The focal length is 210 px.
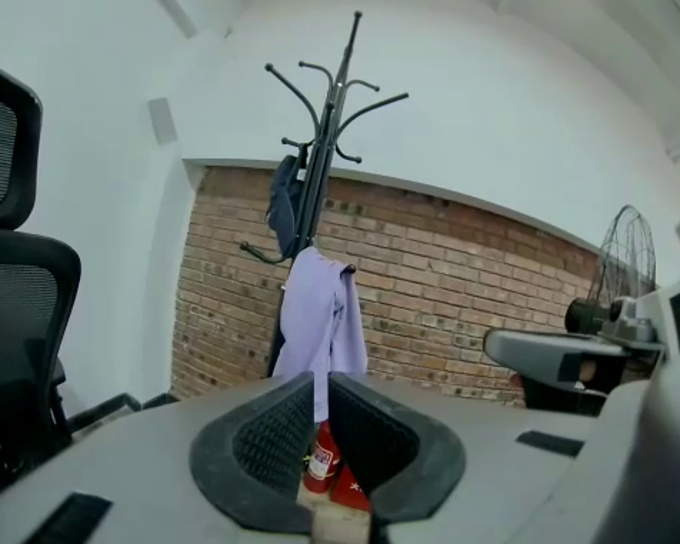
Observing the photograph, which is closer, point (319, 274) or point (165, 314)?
point (319, 274)

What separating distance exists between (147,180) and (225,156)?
1.391 feet

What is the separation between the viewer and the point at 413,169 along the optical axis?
760 mm

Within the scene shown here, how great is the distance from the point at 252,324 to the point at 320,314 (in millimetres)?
646

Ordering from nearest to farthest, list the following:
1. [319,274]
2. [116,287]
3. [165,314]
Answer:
[319,274] → [116,287] → [165,314]

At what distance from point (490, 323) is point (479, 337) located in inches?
3.25

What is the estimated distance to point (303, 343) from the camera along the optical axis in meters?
0.42

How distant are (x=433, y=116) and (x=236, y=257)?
107.5cm

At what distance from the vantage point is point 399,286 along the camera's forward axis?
2.955ft

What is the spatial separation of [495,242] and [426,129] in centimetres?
57.0

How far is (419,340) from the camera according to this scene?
2.915 ft

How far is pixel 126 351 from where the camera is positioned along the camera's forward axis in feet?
2.44

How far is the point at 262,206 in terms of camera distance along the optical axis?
3.088ft

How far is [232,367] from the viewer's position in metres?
0.93

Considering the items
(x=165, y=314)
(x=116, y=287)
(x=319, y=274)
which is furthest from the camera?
(x=165, y=314)

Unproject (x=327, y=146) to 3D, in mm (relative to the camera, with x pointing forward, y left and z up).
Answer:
(490, 25, 312)

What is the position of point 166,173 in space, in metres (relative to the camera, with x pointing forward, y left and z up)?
(0.770, 0.804, 0.471)

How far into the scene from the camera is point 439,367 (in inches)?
34.62

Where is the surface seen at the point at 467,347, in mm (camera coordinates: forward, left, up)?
(873, -572, -333)

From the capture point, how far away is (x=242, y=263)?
0.94m

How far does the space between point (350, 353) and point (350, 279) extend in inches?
6.76

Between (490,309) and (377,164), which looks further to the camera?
(490,309)

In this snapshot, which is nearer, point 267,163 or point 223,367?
point 267,163
